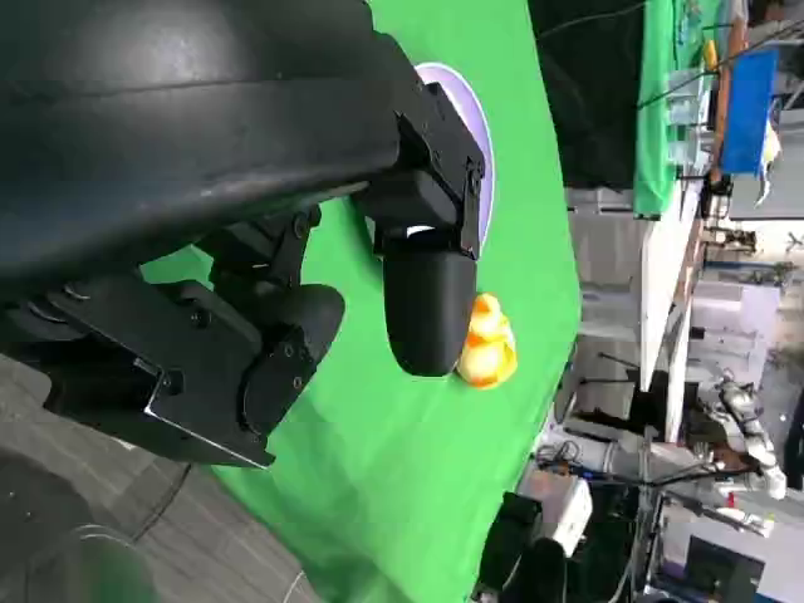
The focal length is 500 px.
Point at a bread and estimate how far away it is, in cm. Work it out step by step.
Pixel: (486, 342)
Endpoints: (481, 389), (501, 310)
Apparent size = sqrt((501 - 481)**2 + (389 - 310)**2) = 81 px
Physical size ~ 8.9 cm
Distance from the camera = focal length * physical size / apparent size = 500 * 8.9 / 81 = 54.9 cm
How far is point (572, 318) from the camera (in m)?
0.887
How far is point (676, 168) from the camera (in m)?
1.105
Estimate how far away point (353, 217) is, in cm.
37.6
